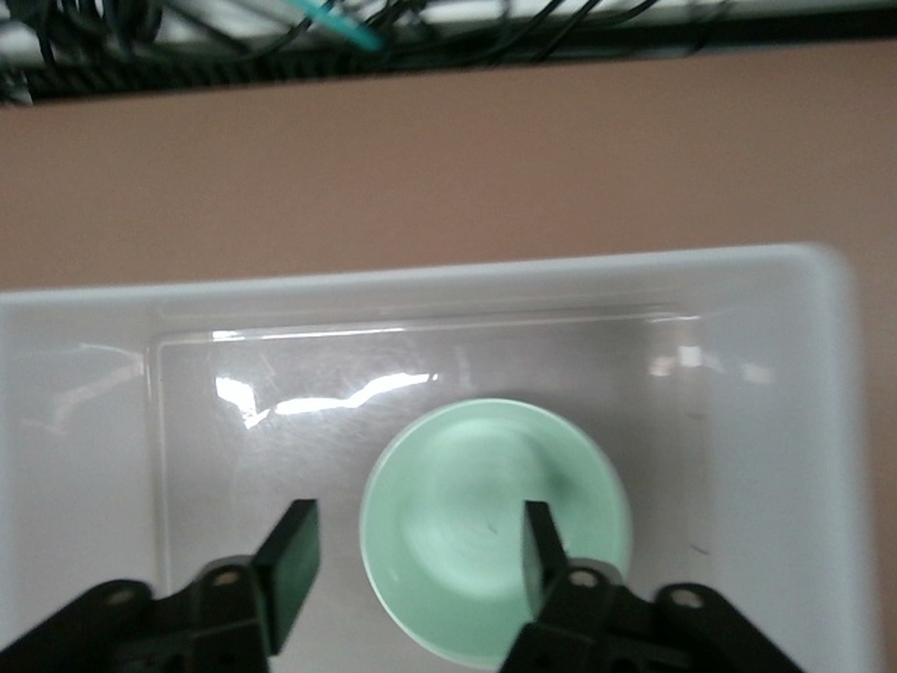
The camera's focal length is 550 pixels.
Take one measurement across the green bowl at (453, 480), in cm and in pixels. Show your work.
Physical size ≈ 12.0 cm
Edges: (379, 598), (595, 445)
Size in pixels = √((595 - 379)² + (598 - 445)²) = 265 px
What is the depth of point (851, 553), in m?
0.193
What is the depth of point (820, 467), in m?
0.202
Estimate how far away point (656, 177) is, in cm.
28.8
